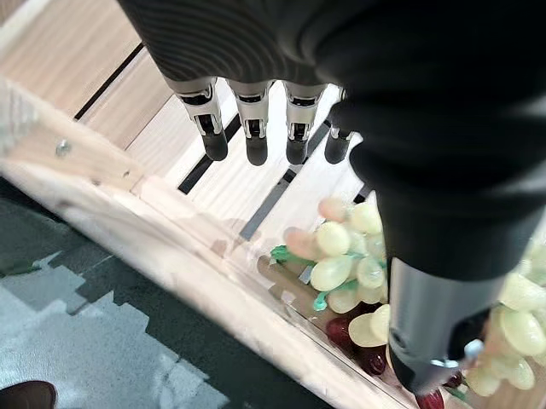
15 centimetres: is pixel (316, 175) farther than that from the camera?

Yes

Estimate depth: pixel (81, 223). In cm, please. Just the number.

14.6

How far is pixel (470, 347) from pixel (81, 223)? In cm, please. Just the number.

17.7

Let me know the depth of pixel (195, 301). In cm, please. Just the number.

15.4

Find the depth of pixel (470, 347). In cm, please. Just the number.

6.7

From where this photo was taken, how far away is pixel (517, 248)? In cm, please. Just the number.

5.5

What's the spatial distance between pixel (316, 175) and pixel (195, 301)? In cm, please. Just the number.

18.2

